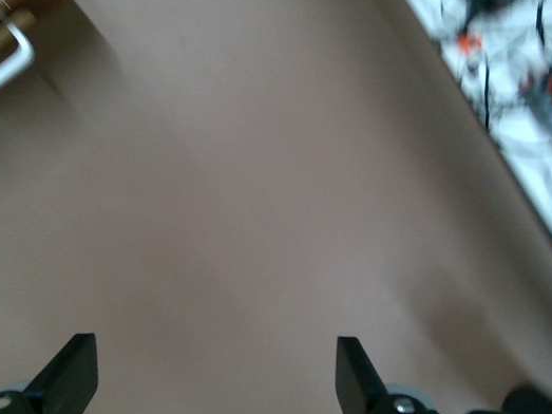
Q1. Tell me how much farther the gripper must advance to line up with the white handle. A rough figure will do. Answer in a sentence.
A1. The remaining forward travel before the fingers are even with the white handle is 28 centimeters.

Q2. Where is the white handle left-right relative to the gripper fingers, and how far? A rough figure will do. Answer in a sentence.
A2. The arm's lateral step to align the jaws with the white handle is 23 centimeters left.

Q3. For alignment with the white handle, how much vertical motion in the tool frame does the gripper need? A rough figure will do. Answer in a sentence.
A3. In the tool frame, the white handle's up/down displacement from the approach line is 17 centimeters up.

